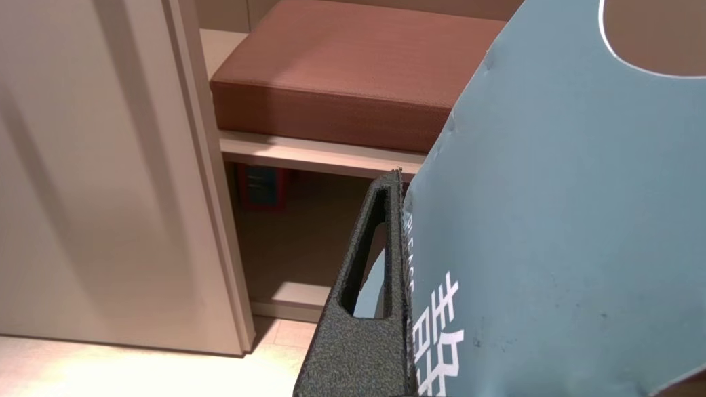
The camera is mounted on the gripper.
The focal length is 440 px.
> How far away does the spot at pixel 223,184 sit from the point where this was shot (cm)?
64.5
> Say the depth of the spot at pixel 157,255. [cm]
69.6
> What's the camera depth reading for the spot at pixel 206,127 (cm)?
56.7
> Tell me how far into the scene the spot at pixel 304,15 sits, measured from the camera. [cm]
88.0
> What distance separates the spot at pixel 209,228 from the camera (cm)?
64.9
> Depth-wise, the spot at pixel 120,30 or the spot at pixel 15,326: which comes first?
spot at pixel 120,30
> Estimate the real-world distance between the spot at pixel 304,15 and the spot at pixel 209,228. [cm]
48.1
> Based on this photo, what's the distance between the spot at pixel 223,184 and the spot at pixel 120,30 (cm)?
23.6
